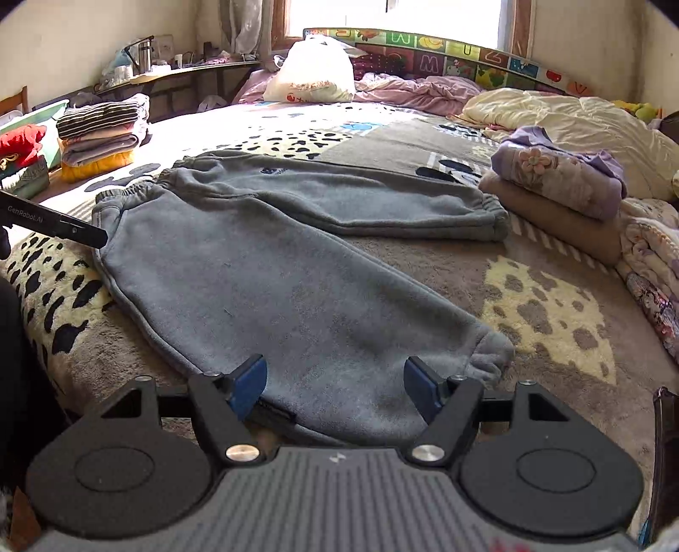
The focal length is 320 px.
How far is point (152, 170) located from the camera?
1.502ft

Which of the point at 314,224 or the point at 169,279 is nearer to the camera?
the point at 169,279

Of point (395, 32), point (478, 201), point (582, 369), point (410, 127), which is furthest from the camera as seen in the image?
point (395, 32)

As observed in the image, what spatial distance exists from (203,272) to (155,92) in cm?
219.8

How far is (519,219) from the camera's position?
1.270 feet

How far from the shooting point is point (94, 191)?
400 millimetres

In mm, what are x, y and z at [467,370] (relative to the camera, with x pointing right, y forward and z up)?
(71, 154, -44)

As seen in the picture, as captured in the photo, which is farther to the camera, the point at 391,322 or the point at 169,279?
the point at 169,279

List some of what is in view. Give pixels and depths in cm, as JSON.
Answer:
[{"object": "cream quilt", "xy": [573, 119], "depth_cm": 59.5}, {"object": "white bag", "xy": [315, 77], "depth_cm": 105.7}]

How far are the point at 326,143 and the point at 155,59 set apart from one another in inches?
76.13

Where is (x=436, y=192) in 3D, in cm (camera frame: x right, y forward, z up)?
(13.5, 39.2, 12.4)

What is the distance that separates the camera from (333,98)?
107.5 centimetres

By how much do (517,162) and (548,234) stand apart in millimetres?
109

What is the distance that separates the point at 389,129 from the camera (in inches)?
29.45

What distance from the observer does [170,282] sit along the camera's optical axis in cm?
23.7

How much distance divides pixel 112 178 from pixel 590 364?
706 mm

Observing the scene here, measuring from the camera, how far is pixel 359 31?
4.407 ft

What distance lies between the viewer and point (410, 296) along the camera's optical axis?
0.728 feet
